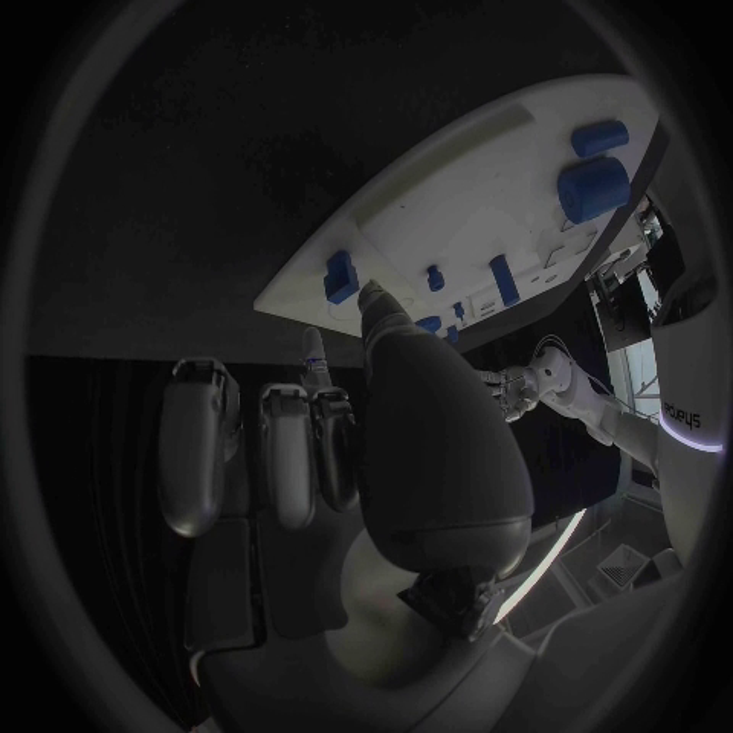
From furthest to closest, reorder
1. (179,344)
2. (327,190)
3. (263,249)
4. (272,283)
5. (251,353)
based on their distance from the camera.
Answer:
(251,353)
(179,344)
(272,283)
(263,249)
(327,190)

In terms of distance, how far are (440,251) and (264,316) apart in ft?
0.552

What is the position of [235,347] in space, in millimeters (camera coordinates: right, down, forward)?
(-158, -17, 229)

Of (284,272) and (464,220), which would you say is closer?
(464,220)

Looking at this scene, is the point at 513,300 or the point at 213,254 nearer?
the point at 213,254

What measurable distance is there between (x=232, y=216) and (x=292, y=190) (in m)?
0.036

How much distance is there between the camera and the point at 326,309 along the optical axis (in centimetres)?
20.2

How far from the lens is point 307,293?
17.1 cm

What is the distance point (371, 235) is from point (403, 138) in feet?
0.157

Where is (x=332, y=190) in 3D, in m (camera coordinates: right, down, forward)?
(-0.017, -0.079, 0.099)

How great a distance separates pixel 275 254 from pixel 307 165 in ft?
0.193

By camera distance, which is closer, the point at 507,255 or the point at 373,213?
the point at 373,213

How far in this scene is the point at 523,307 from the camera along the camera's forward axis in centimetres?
39.0

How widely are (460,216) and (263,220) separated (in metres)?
0.120

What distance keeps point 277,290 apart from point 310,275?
30 millimetres

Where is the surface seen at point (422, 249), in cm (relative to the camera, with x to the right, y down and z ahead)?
(4.2, -6.5, 13.1)

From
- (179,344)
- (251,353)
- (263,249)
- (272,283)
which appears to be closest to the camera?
(263,249)

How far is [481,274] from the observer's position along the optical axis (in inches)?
7.07

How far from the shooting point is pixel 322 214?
0.112 metres

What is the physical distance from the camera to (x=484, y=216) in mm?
109

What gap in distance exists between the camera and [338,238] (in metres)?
0.124

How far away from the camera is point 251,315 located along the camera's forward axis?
0.181m

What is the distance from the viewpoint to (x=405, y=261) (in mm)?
141
